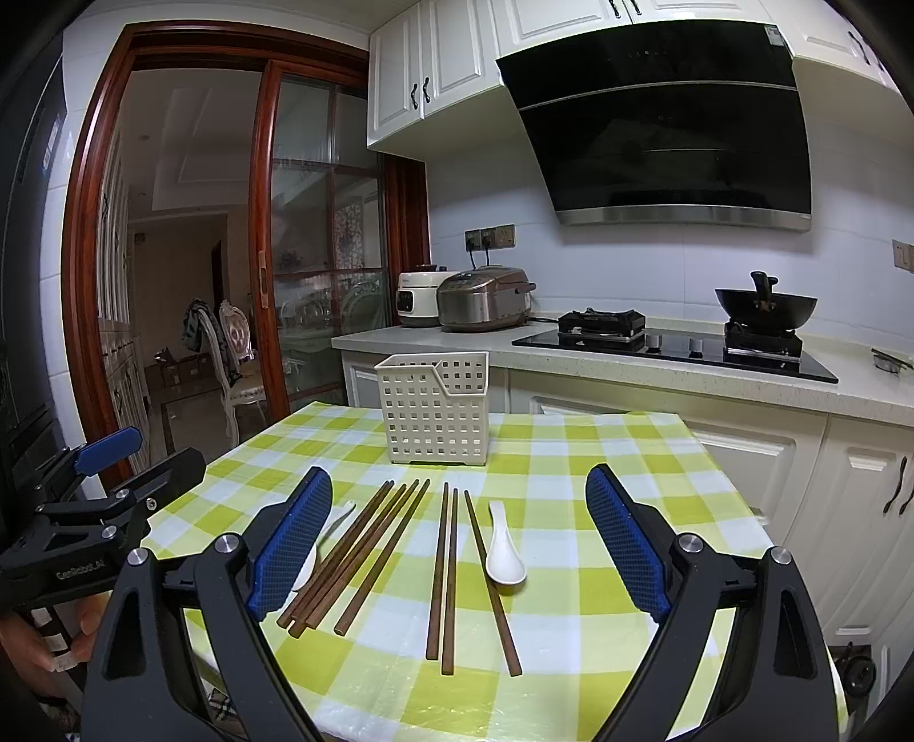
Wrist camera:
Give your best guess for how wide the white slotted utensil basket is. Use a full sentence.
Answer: The white slotted utensil basket measures 14.5 cm across.
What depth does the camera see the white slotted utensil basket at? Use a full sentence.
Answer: Measured from the camera, the white slotted utensil basket is 46.5 cm away.
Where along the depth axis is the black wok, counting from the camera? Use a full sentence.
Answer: The scene depth at the black wok is 59.5 cm.
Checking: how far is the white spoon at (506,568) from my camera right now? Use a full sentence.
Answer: The estimated depth of the white spoon at (506,568) from the camera is 27.5 cm.
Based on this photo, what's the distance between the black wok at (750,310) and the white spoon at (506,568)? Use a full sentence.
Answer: The Euclidean distance from the black wok at (750,310) to the white spoon at (506,568) measures 77.2 cm.
